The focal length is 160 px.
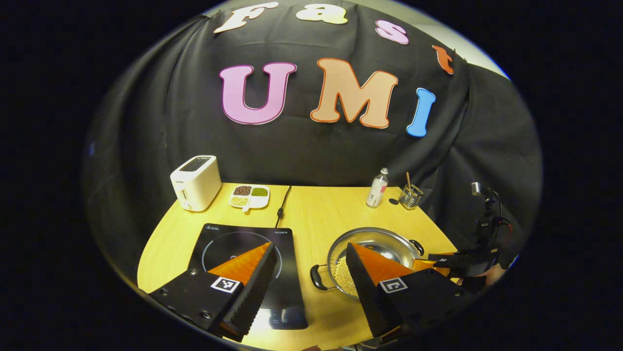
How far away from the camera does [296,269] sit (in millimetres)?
291

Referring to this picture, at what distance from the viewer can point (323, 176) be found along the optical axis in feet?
2.282

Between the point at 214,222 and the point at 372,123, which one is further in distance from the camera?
the point at 372,123

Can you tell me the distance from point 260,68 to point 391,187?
0.893 meters

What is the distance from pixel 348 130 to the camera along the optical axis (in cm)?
58.3

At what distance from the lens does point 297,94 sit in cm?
47.9

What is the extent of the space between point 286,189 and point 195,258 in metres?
0.484

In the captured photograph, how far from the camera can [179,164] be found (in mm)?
537

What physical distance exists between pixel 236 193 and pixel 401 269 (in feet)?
2.021

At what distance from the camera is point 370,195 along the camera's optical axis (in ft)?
1.960

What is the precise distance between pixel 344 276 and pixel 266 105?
0.638 m

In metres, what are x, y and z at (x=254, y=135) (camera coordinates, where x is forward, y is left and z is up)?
(0.551, 0.221, 0.186)

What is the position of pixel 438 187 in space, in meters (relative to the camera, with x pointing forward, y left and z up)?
(0.783, -0.842, -0.072)

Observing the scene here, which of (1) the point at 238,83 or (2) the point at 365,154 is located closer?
(1) the point at 238,83

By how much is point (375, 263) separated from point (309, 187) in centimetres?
60.9

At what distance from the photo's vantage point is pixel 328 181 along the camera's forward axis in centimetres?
71.3

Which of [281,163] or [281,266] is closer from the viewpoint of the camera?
[281,266]

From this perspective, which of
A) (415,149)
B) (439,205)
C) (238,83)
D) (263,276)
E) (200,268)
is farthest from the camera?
(439,205)

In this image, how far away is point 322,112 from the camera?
1.708 feet

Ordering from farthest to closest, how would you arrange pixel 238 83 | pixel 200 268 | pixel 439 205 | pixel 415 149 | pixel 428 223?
pixel 439 205
pixel 415 149
pixel 428 223
pixel 238 83
pixel 200 268

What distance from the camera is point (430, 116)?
55.1 centimetres

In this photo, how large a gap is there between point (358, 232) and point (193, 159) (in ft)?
2.248

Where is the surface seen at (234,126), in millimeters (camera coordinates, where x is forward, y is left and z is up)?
(518, 297, 229)
